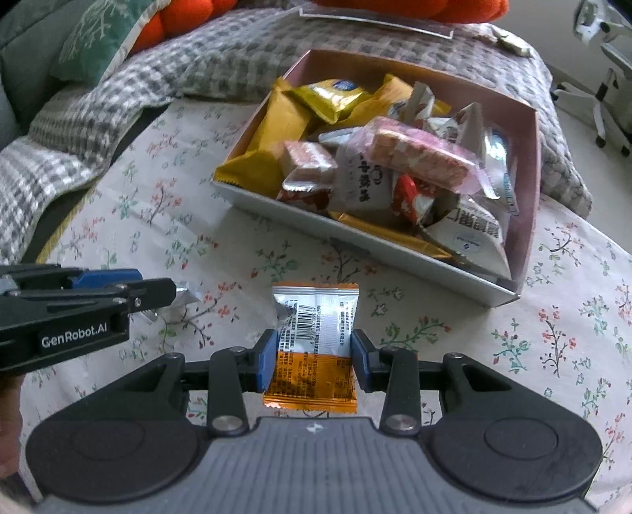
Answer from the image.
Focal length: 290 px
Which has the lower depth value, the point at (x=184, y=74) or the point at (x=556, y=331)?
the point at (x=556, y=331)
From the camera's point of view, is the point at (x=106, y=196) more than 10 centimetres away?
yes
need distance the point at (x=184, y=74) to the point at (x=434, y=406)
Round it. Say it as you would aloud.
fifty-one centimetres
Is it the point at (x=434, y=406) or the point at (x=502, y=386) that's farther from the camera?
the point at (x=434, y=406)
